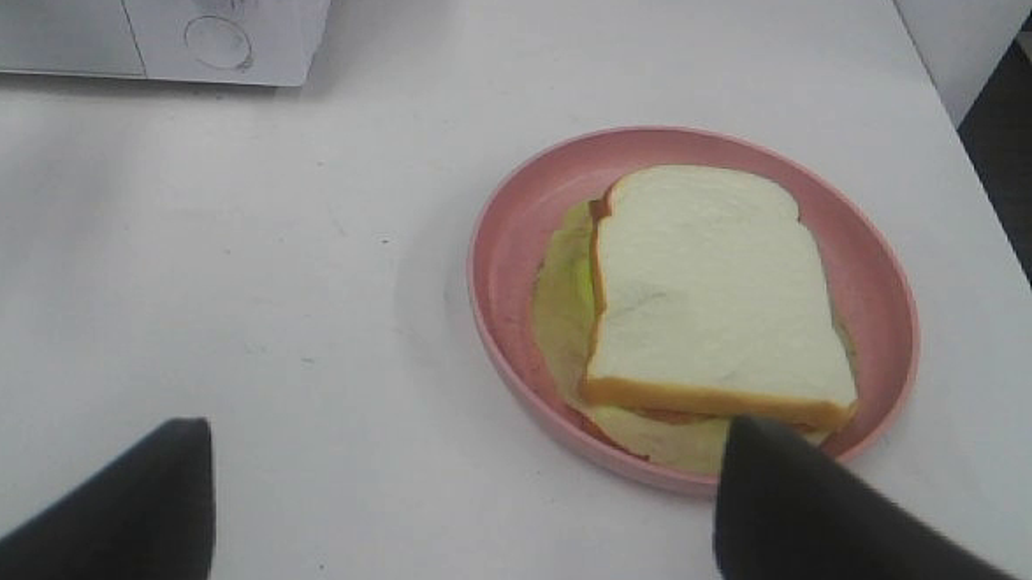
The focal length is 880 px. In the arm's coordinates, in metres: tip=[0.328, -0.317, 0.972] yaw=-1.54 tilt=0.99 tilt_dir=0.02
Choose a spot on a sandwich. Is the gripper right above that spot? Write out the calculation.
Sandwich: pixel (709, 289)
Spot straight below the gripper: below the picture
Offset right in the picture ≈ 0.115 m
Offset up in the picture ≈ 0.166 m
Picture right, in the arm's axes = (cos(yaw), sin(yaw)) = (cos(-1.54), sin(-1.54)) = (0.031, -1.000)
Picture up, in the arm's axes = (-sin(yaw), cos(yaw)) = (1.000, 0.031)
Move = offset right × picture right + offset up × picture up = 0.115 × (0.031, -1.000) + 0.166 × (1.000, 0.031) = (0.170, -0.110) m
New position = tip + move = (0.328, -0.317) + (0.170, -0.110) = (0.498, -0.427) m
Length of the move = √(0.170² + (-0.110)²) = 0.202 m
Lined up (within 0.02 m)? 0.202 ≥ 0.02, so no
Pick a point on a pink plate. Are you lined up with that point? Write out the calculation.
Pink plate: pixel (514, 217)
Spot straight below the gripper: below the picture
Offset right in the picture ≈ 0.035 m
Offset up in the picture ≈ 0.235 m
Picture right, in the arm's axes = (cos(yaw), sin(yaw)) = (cos(-1.54), sin(-1.54)) = (0.031, -1.000)
Picture up, in the arm's axes = (-sin(yaw), cos(yaw)) = (1.000, 0.031)
Move = offset right × picture right + offset up × picture up = 0.035 × (0.031, -1.000) + 0.235 × (1.000, 0.031) = (0.236, -0.028) m
New position = tip + move = (0.328, -0.317) + (0.236, -0.028) = (0.564, -0.345) m
Length of the move = √(0.236² + (-0.028)²) = 0.238 m
Lined up (within 0.02 m)? 0.238 ≥ 0.02, so no
